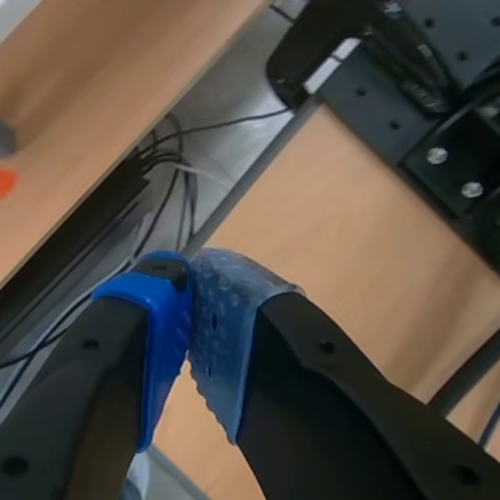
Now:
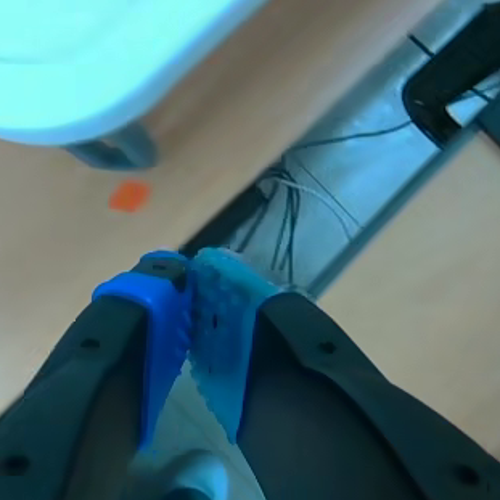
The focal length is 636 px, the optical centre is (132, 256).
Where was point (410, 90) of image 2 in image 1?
[272, 70]
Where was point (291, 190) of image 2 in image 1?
[187, 175]
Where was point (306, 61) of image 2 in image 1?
[159, 44]
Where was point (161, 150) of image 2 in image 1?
[21, 137]
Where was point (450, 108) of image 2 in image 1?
[306, 84]
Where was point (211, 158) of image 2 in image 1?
[75, 142]
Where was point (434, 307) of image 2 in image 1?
[290, 272]
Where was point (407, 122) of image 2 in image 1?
hidden
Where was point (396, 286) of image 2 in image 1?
[254, 255]
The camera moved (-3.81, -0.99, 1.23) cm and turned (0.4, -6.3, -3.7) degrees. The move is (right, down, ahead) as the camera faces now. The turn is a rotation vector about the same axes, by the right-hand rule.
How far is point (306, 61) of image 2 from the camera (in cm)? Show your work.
In image 1: (159, 44)
Lens distortion: small
Without the rotation = (159, 44) rotated by (-0.4, 6.3, 3.7) degrees = (243, 51)
Shift in x = 243 - 306 = -63 px
Pixels from centre = 243 - 132 = 111 px
Depth = (focal length * move right - pixels from centre * move ahead) / shift = (636 * (-3.81) - 111 * 1.23) / (-63) = (-2423.16 - 136.53) / (-63) = -2559.69 / (-63) = 40.6 cm
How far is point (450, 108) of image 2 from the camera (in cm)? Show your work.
In image 1: (306, 84)
Lens distortion: small
Without the rotation = (306, 84) rotated by (-0.4, 6.3, 3.7) degrees = (395, 97)
Shift in x = 395 - 450 = -55 px
Pixels from centre = 395 - 132 = 263 px
Depth = (focal length * move right - pixels from centre * move ahead) / shift = (636 * (-3.81) - 263 * 1.23) / (-55) = (-2423.16 - 323.49) / (-55) = -2746.65 / (-55) = 49.9 cm
